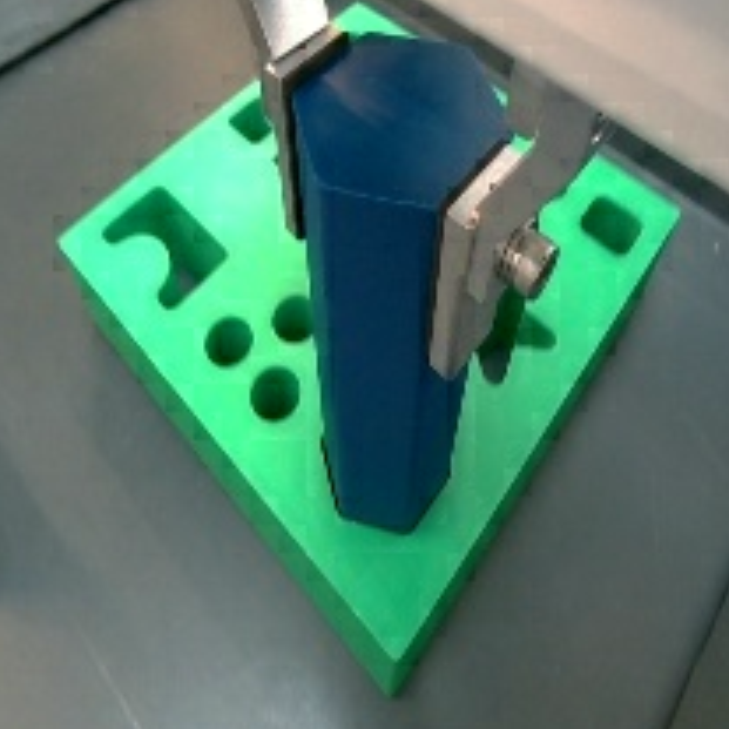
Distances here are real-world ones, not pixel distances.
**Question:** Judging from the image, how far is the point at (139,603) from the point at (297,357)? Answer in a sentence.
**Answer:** I'd say 11.3 centimeters.

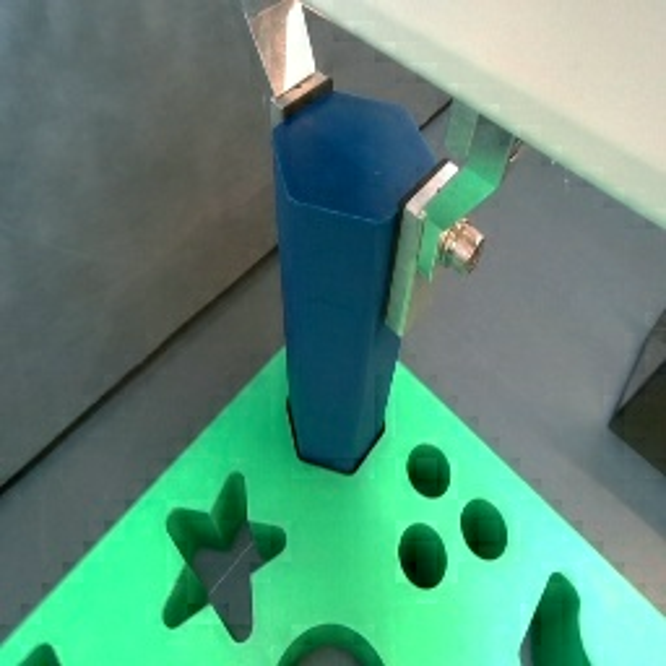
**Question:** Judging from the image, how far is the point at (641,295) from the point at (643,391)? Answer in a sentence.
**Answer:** I'd say 12.0 centimeters.

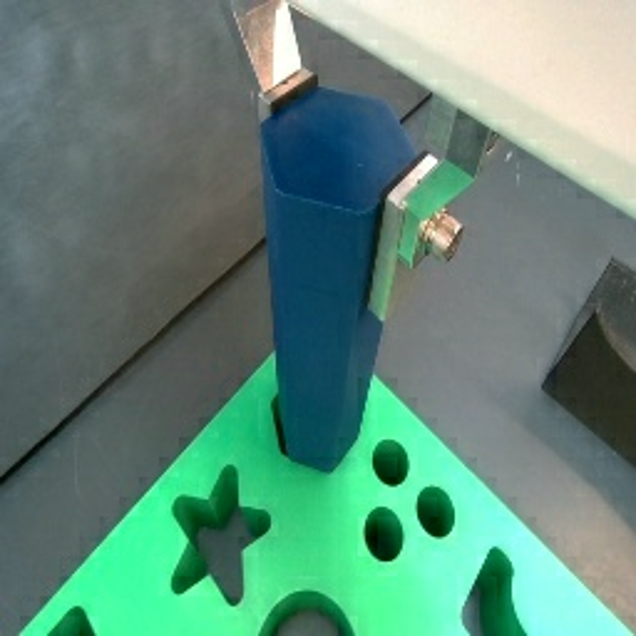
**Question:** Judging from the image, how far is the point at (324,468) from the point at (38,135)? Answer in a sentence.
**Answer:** I'd say 26.9 centimeters.

